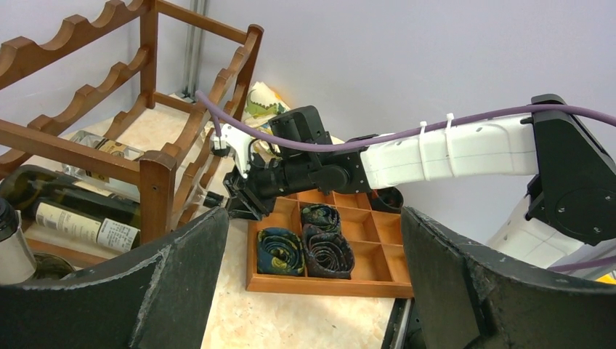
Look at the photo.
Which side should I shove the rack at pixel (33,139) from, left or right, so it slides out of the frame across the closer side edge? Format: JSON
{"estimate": "right"}
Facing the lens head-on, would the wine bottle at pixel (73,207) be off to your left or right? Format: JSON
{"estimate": "right"}
